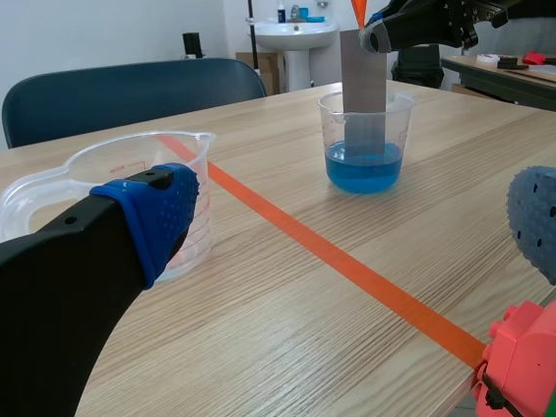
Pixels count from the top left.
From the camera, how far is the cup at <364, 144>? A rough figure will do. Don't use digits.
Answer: thirty-six centimetres
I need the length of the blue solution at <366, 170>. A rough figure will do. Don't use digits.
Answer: seven centimetres
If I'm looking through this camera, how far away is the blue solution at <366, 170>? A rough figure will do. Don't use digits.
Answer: thirty-seven centimetres
